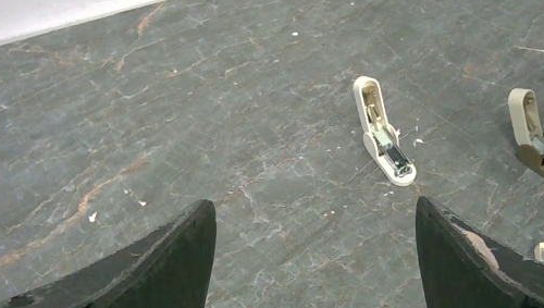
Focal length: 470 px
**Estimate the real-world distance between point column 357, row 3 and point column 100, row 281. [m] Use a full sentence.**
Taking depth into account, point column 357, row 3 and point column 100, row 281 are 0.608 metres apart.

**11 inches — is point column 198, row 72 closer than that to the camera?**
no

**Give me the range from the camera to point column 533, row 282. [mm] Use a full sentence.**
The distance between the lens and point column 533, row 282 is 78 millimetres.

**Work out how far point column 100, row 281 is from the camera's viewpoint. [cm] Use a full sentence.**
The z-distance from the camera to point column 100, row 281 is 8.8 centimetres.

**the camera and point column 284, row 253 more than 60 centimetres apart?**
no

